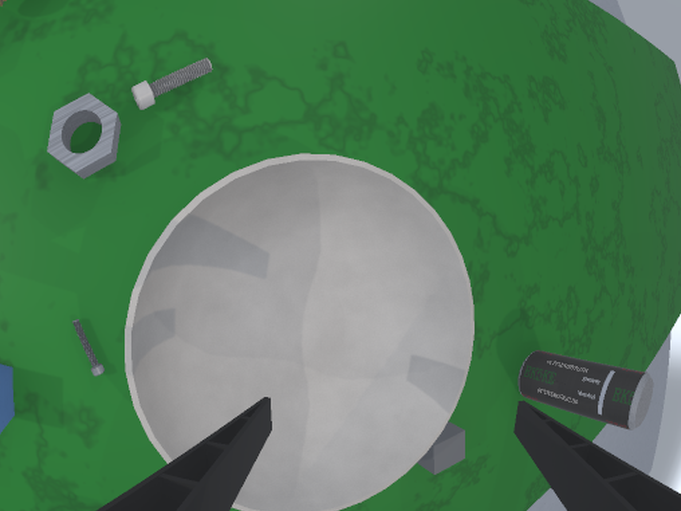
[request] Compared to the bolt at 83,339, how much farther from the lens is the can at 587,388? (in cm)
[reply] 8.8 cm.
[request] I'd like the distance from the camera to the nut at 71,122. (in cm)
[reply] 16.3 cm.
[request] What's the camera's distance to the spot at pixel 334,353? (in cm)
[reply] 24.5 cm.
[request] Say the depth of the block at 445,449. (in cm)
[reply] 26.1 cm.
